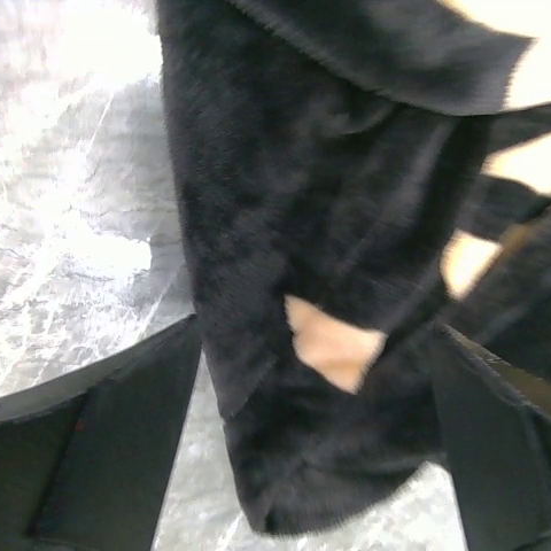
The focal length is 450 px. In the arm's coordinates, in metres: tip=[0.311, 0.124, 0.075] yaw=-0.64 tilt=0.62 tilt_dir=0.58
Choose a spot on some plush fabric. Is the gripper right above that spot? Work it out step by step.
Plush fabric: at (398, 169)
Where the gripper would land: (294, 290)
Gap right in the picture ~ 0.042 m
Gap up in the picture ~ 0.050 m
Picture right, in the arm's axes = (cos(yaw), sin(yaw)) = (cos(-0.64), sin(-0.64)) = (0.802, -0.597)
Picture up, in the arm's axes = (-sin(yaw), cos(yaw)) = (0.597, 0.802)
Move = gap right * picture right + gap up * picture up = 0.042 * (0.802, -0.597) + 0.050 * (0.597, 0.802) = (0.064, 0.015) m
New position = tip + move = (0.311, 0.124) + (0.064, 0.015) = (0.375, 0.139) m
Length of the move = sqrt(0.064**2 + 0.015**2) = 0.066 m
Lined up (within 0.02 m)? 0.066 >= 0.02, so no
